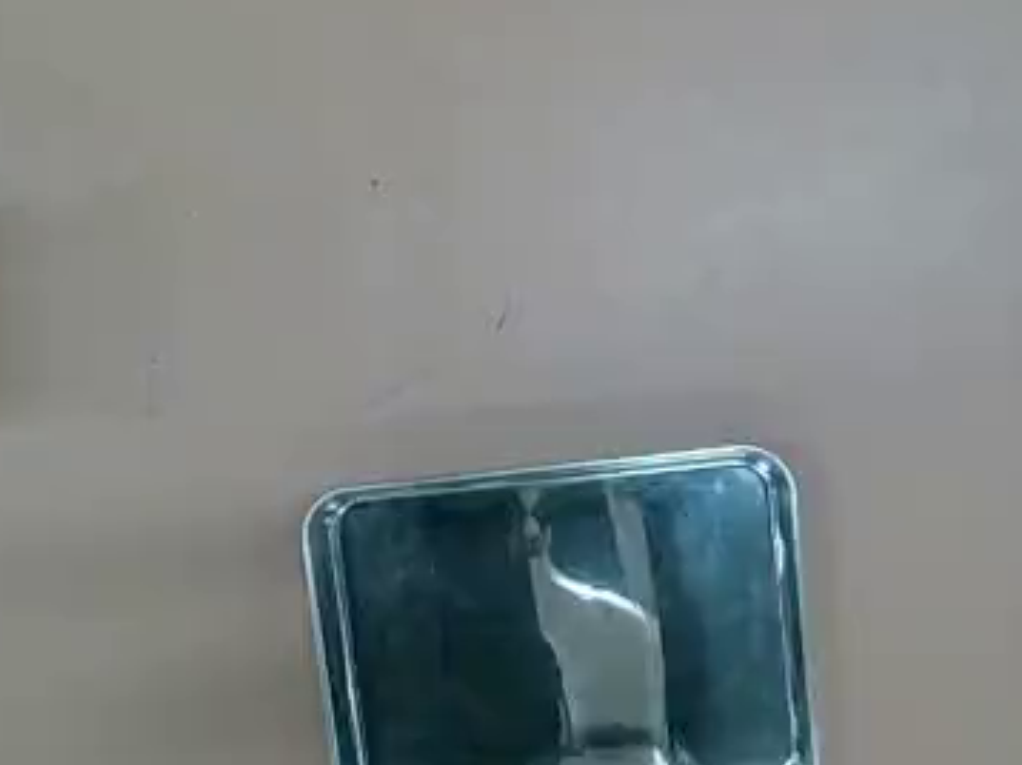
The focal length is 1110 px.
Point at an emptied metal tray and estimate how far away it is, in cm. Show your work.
Pixel: (560, 646)
Edges: (321, 669), (802, 625)
Span in pixels = sqrt((802 - 321)^2 + (669 - 625)^2) = 483 px
Physical span ≈ 26.5 cm
Depth = focal length * physical span / span in pixels = 1110 * 26.5 / 483 = 60.9 cm
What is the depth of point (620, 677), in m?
0.608
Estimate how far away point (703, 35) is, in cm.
58.5
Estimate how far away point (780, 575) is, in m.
0.601
